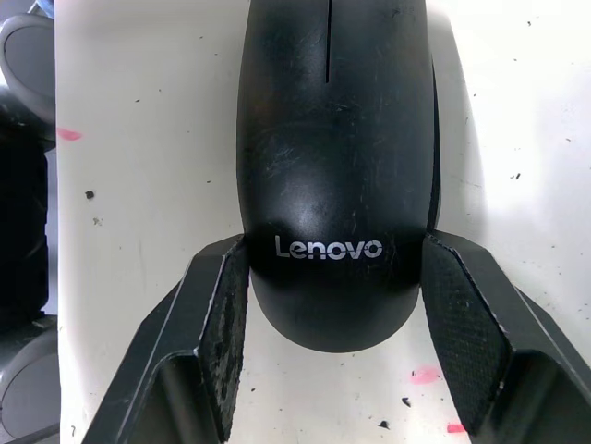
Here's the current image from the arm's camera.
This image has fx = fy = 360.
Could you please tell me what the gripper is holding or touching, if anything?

A black Lenovo computer mouse

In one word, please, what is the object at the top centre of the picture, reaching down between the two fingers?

Mouse

Which is the more distant of the spot at 116,234 and the mouse cover at 337,166?

the spot at 116,234

Find out if the spot at 340,325 is farther than 3.6 centimeters from the camera
Return a boolean.

true

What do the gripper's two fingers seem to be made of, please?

They seem to be made of black plastic.

